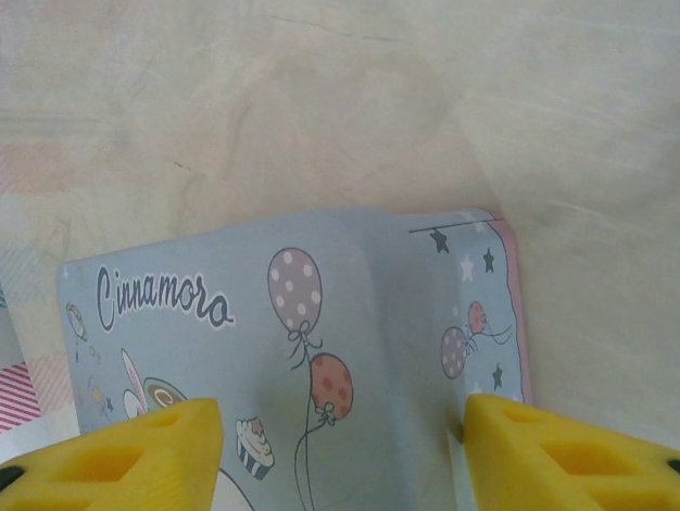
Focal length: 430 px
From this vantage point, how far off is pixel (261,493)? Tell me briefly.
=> 4 in from the camera.
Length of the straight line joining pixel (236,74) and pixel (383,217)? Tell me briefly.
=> Just about 6 in.
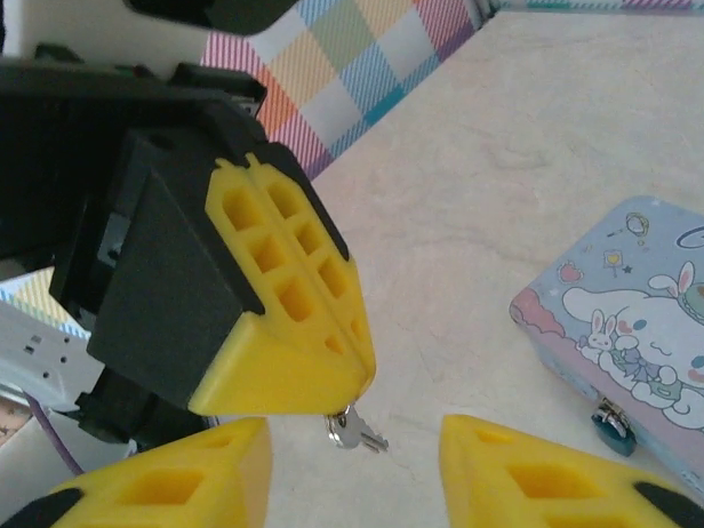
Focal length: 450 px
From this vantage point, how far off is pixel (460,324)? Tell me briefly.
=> 17 in from the camera.
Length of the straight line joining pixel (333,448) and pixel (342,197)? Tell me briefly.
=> Just about 14 in.
